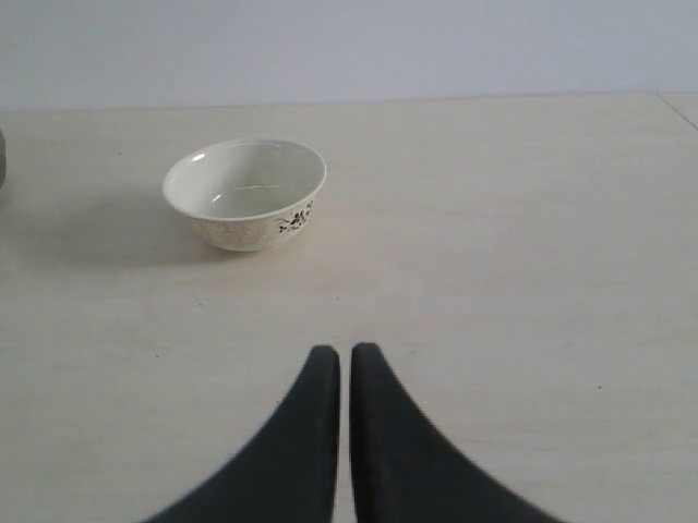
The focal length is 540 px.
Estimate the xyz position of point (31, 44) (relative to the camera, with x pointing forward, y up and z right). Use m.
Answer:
(0.620, 0.224, -0.362)

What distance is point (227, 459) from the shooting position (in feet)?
0.932

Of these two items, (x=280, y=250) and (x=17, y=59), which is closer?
(x=280, y=250)

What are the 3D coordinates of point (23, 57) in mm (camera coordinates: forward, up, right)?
(629, 212, -376)

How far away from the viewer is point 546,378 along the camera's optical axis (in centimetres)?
32.3

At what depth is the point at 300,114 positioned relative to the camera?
645mm

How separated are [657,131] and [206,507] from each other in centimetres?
65.6

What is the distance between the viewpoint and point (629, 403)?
0.308 m

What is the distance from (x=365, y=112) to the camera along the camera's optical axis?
0.648 meters

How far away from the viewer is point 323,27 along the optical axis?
2.026ft

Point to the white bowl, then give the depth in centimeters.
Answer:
(245, 193), 47.2 centimeters

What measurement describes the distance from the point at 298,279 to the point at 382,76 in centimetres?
35.1

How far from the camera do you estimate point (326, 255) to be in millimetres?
421

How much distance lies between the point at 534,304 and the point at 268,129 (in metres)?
0.369

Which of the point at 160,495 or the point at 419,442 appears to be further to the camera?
the point at 160,495

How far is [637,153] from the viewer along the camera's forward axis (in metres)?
0.552

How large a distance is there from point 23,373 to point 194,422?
11.8 centimetres

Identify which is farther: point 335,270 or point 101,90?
point 101,90
